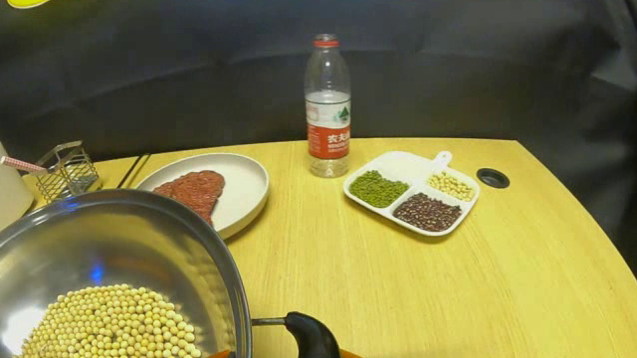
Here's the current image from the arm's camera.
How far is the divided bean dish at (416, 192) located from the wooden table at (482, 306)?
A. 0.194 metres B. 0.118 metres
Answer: A.
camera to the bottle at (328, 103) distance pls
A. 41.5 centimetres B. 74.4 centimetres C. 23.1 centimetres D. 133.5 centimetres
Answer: A.
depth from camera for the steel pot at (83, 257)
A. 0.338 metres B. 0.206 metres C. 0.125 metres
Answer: B.
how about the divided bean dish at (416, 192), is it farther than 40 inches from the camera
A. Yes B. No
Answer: B.
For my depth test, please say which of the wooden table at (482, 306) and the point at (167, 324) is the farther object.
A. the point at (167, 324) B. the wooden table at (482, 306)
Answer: B.
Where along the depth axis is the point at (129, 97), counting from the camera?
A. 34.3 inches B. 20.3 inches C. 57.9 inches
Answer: B.
